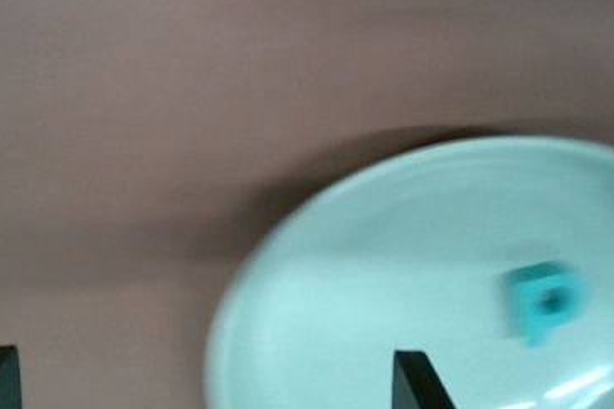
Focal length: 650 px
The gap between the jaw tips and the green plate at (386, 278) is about 10.2 cm.
